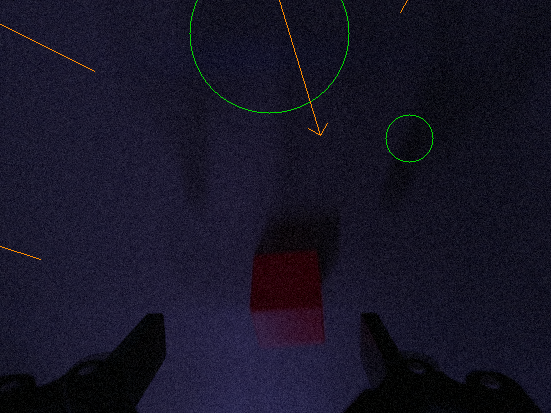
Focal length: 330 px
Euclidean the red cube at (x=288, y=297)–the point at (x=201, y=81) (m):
0.10
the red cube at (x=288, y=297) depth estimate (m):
0.16
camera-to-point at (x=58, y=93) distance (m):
0.13
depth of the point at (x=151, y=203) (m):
0.16
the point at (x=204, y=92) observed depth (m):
0.13
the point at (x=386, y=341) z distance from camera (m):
0.12
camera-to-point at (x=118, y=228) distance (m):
0.17
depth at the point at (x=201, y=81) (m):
0.13
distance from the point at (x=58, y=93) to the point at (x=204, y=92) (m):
0.06
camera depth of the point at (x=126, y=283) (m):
0.20
